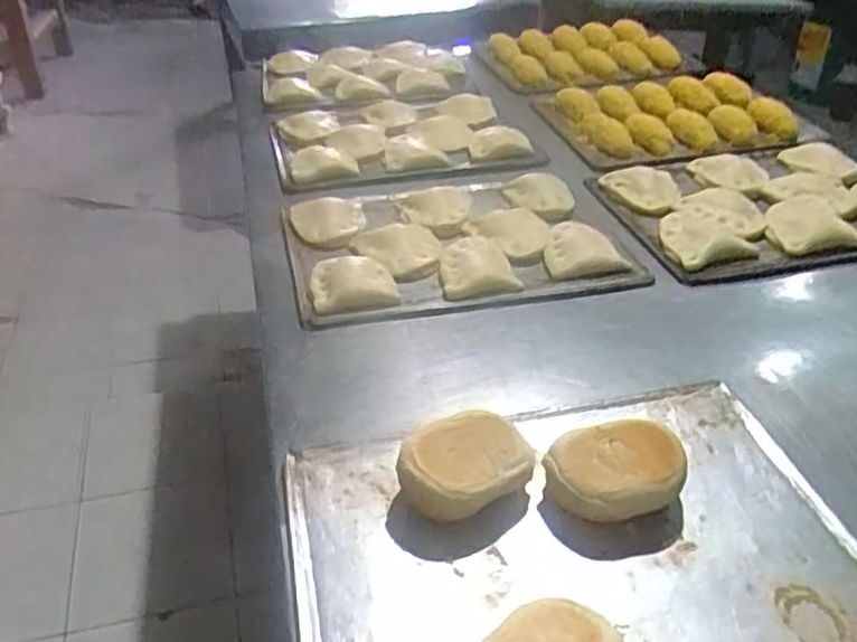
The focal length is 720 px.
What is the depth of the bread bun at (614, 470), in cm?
62.0
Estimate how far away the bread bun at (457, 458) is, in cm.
62.1
